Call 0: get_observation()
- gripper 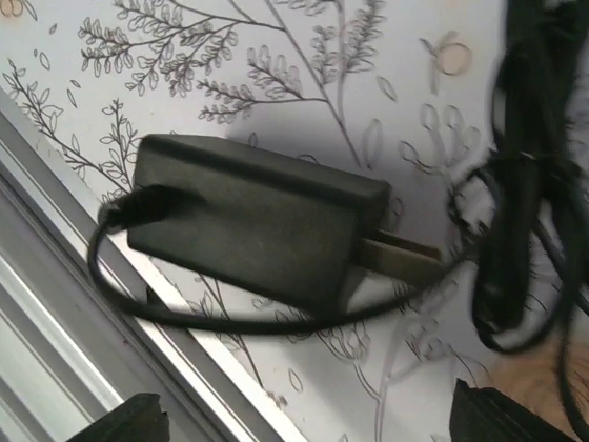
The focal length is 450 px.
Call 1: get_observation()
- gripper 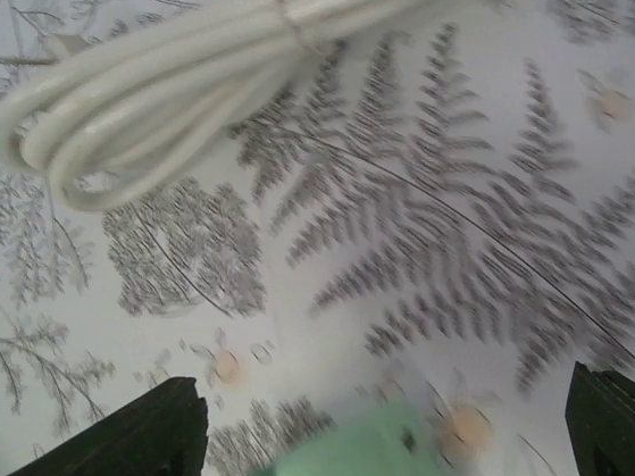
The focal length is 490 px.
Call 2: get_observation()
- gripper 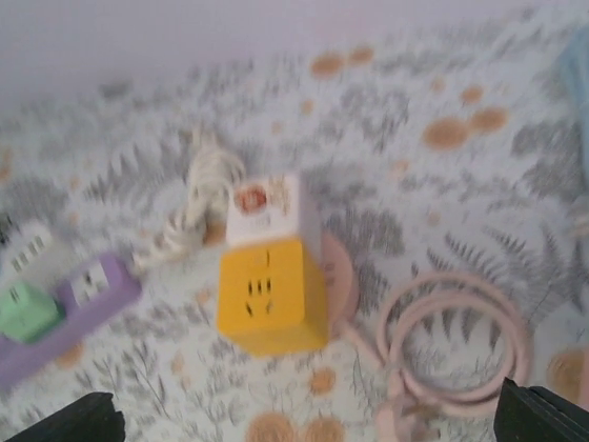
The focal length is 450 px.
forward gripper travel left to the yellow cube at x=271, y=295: 17.4 cm
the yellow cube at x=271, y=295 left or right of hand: left
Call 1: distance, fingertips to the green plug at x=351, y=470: 3.5 cm
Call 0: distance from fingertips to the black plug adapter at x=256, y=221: 4.3 cm
